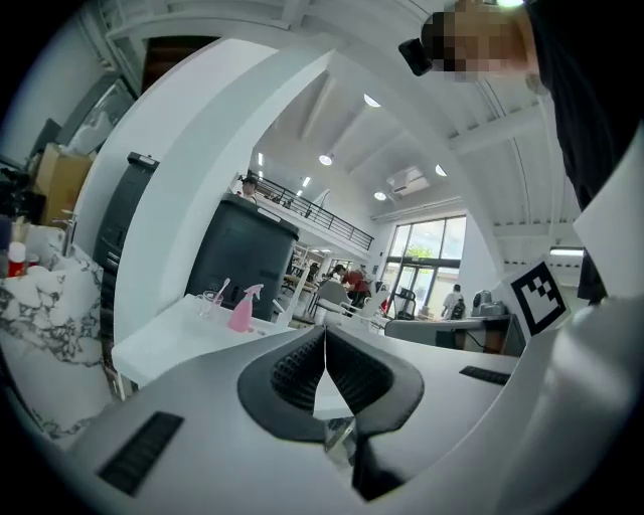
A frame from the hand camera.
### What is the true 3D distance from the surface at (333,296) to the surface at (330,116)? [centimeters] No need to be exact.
565 cm

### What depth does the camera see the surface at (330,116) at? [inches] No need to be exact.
159 in

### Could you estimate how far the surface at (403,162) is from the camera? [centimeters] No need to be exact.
455 cm

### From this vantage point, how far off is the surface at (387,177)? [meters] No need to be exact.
5.53 m

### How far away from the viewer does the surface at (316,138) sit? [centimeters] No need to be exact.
506 cm

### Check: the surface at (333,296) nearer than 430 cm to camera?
Yes

